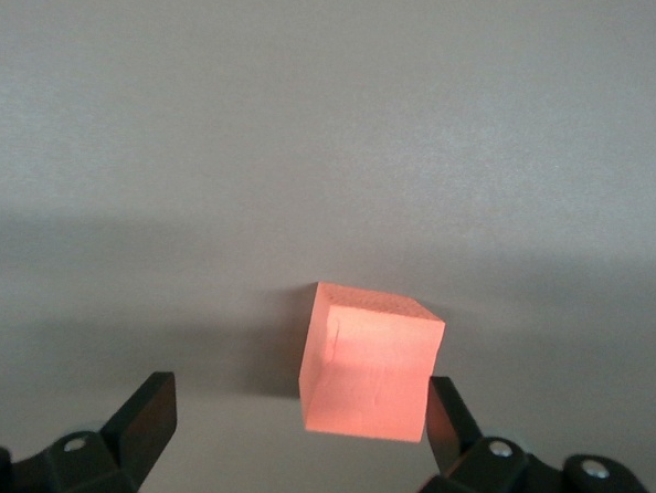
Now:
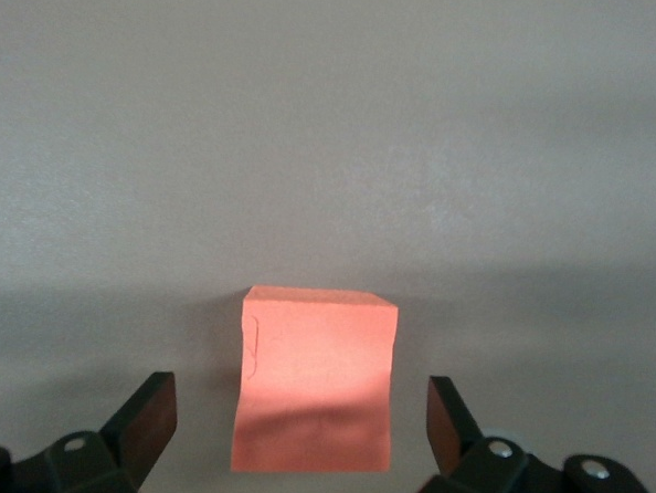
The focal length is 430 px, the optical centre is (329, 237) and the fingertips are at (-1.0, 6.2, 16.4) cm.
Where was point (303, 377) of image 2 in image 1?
[367, 367]
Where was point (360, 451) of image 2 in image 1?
[402, 427]
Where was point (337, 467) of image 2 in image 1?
[384, 436]
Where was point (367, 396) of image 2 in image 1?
[412, 388]
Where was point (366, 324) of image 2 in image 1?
[419, 333]
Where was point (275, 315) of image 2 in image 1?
[353, 319]
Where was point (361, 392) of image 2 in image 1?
[409, 385]
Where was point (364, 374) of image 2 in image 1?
[413, 370]
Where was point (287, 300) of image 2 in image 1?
[361, 307]
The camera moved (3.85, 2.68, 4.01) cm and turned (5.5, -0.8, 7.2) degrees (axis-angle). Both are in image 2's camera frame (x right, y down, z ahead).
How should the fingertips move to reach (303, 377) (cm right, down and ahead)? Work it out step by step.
Match in image 1: (367, 367)
Lens distortion: small
Without the rotation = (367, 367) rotated by (-5.5, 0.8, -7.2) degrees = (394, 407)
Shift in x = 394 − 303 = 91 px
Pixels from centre = 394 − 329 = 65 px
Depth = (focal length × move right − pixels from centre × move ahead) ÷ shift = (430 × 3.85 − 65 × 4.01) ÷ 91 = (1655.5 − 260.65) ÷ 91 = 1394.85 ÷ 91 = 15.3 cm
Right of the camera = (x − centre x) × depth ÷ focal length = (303 − 329) × 15.3 ÷ 430 = -0.9 cm
Down from the camera = (y − centre y) × depth ÷ focal length = (377 − 237) × 15.3 ÷ 430 = 5.0 cm
Offset = (right, down, depth) − fingertips = (-0.9, 5.0, 15.3) − (-1.0, 6.2, 16.4) = (0.1, -1.2, -1.1) cm
Is that point where the fingertips would close? maybe
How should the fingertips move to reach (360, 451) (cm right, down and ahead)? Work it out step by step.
Match in image 1: (402, 427)
Lens distortion: small
Without the rotation = (402, 427) rotated by (-5.5, 0.8, -7.2) degrees = (439, 467)
Shift in x = 439 − 360 = 79 px
Pixels from centre = 439 − 329 = 110 px
Depth = (focal length × move right − pixels from centre × move ahead) ÷ shift = (430 × 3.85 − 110 × 4.01) ÷ 79 = (1655.5 − 441.1) ÷ 79 = 1214.4 ÷ 79 = 15.4 cm
Right of the camera = (x − centre x) × depth ÷ focal length = (360 − 329) × 15.4 ÷ 430 = 1.1 cm
Down from the camera = (y − centre y) × depth ÷ focal length = (451 − 237) × 15.4 ÷ 430 = 7.7 cm
Offset = (right, down, depth) − fingertips = (1.1, 7.7, 15.4) − (-1.0, 6.2, 16.4) = (2.1, 1.5, -1.0) cm
Is that point where the fingertips would close? maybe
